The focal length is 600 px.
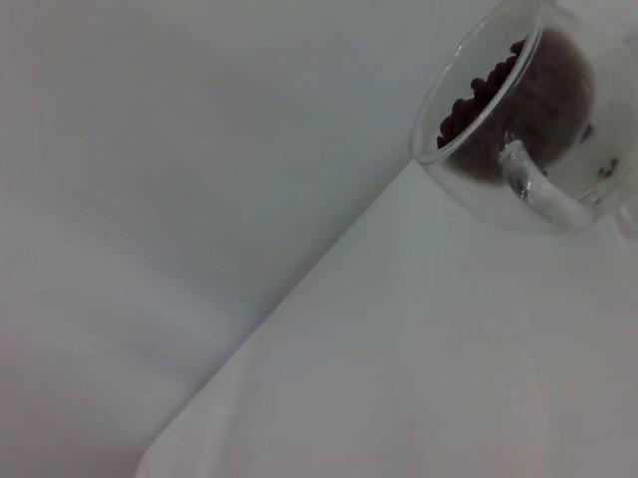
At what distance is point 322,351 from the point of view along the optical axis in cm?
47.5

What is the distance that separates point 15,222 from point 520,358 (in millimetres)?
518

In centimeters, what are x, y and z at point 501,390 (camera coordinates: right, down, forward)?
(7.9, 6.7, 27.2)

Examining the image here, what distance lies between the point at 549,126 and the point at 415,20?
0.776 ft

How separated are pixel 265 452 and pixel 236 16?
0.34m

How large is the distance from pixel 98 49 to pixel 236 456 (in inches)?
14.28

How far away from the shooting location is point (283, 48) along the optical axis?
47.6 cm

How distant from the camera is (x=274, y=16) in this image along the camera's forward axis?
1.511 feet

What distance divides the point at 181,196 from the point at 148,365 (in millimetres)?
270

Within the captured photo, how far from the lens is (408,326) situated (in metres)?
0.37

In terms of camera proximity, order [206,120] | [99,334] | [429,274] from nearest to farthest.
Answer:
[429,274], [206,120], [99,334]

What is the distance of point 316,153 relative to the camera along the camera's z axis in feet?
1.76

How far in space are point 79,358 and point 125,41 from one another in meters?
0.42

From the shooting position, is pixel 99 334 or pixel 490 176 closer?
pixel 490 176

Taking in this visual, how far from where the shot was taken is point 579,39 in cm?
26.1

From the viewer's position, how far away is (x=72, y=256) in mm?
627

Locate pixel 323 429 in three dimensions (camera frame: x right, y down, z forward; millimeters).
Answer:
(-2, 129, 411)

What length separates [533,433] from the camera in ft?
0.80

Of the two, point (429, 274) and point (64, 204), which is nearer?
point (429, 274)

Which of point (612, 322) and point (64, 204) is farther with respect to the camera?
point (64, 204)

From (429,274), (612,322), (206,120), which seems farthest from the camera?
(206,120)

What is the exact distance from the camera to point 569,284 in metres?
0.27

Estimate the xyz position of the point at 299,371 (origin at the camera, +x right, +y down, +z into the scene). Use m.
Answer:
(-0.022, 0.109, 0.499)
